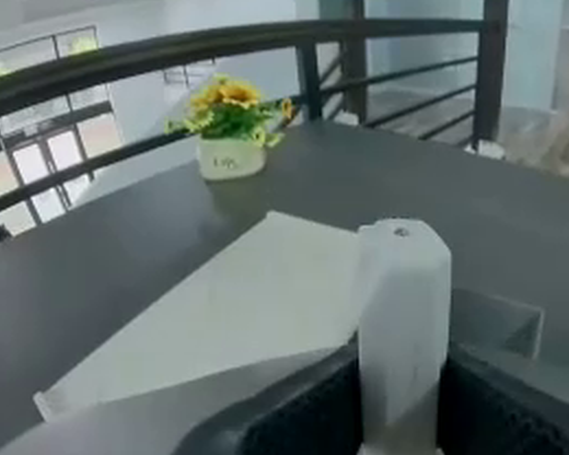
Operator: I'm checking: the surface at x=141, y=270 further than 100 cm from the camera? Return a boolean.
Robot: False
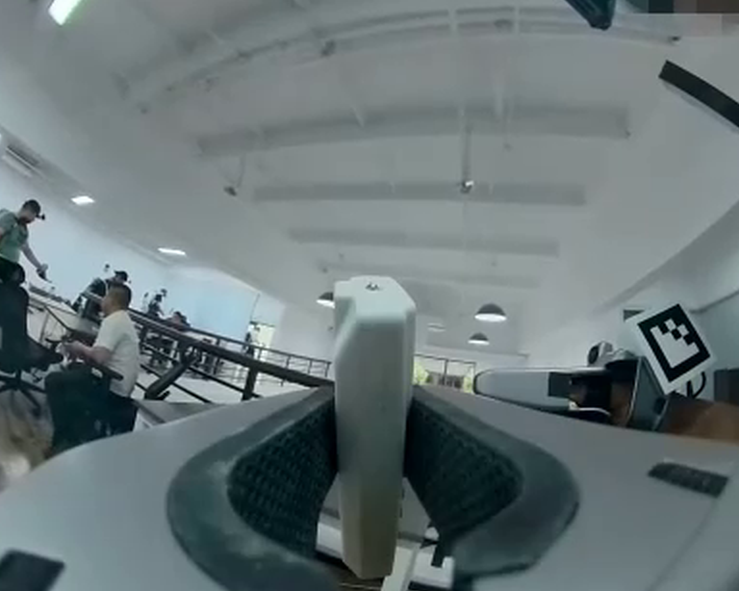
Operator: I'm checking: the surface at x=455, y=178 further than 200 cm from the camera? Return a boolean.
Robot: True
